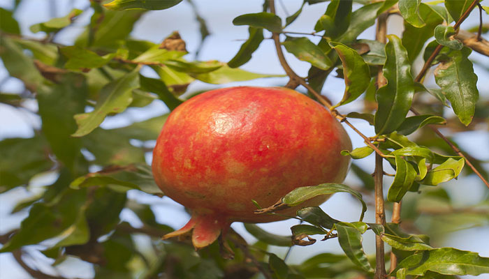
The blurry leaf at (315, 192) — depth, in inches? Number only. 13.3
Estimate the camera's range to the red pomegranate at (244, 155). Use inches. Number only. 14.0
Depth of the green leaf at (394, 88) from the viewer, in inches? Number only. 14.4
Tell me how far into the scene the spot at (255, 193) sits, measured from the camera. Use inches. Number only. 14.1
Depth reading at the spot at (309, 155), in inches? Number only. 14.2
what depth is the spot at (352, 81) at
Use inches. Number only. 14.6
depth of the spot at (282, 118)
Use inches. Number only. 14.3
